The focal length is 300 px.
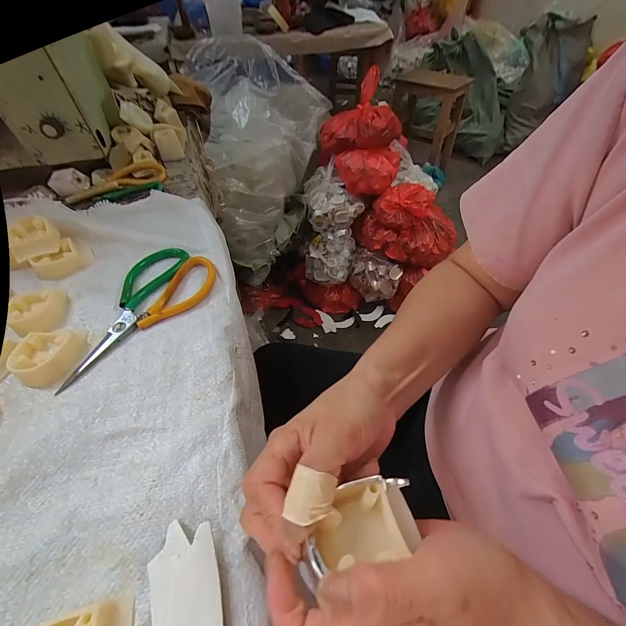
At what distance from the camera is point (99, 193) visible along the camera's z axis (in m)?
0.467

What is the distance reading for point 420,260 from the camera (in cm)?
111.0

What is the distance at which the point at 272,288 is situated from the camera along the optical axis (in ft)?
3.938

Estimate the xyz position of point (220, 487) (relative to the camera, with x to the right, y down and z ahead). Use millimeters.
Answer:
(-69, 131, 229)

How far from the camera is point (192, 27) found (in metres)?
1.102

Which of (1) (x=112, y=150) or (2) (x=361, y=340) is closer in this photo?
(1) (x=112, y=150)

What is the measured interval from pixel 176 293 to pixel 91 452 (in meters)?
0.174

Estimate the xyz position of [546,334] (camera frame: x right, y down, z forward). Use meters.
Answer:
(0.145, 0.013, 0.190)

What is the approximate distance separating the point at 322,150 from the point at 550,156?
101.5 centimetres

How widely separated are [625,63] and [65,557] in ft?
1.497

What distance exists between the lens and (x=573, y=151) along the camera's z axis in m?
0.189

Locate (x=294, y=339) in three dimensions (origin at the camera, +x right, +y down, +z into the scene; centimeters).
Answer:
(-7.0, 9.9, 114.9)

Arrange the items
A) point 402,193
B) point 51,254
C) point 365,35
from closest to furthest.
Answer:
point 51,254 < point 402,193 < point 365,35

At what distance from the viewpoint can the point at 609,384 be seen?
15.8cm

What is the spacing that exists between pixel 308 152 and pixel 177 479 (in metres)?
1.071

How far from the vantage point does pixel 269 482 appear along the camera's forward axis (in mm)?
164

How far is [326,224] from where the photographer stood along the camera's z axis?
3.567 ft

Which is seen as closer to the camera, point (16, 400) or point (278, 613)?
point (278, 613)

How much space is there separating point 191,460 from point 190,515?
0.122 feet

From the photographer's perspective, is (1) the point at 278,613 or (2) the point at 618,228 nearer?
(1) the point at 278,613

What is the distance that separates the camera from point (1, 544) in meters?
0.211

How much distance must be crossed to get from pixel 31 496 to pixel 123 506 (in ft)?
0.248

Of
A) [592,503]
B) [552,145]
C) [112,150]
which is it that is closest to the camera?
[592,503]
